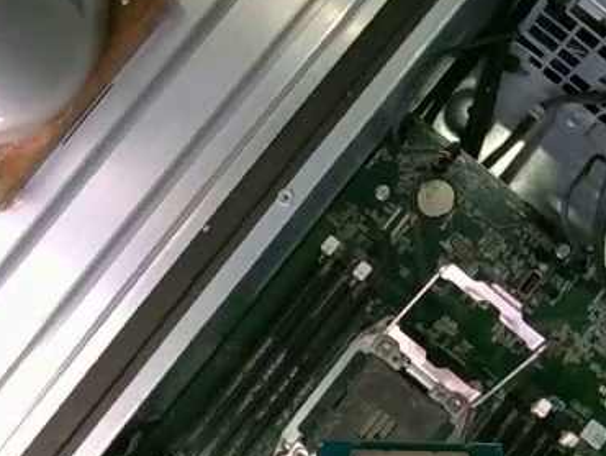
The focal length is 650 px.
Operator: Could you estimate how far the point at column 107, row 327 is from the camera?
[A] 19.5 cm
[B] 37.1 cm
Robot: [B] 37.1 cm
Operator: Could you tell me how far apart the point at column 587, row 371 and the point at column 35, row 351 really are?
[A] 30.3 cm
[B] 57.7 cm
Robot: [A] 30.3 cm
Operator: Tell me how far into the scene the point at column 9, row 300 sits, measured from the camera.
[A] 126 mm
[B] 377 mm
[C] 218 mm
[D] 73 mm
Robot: [B] 377 mm
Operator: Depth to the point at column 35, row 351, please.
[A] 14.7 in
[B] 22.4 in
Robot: [A] 14.7 in
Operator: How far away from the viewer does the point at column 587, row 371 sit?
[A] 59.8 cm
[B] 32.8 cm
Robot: [B] 32.8 cm
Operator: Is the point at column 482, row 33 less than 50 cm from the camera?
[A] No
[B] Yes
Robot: [B] Yes
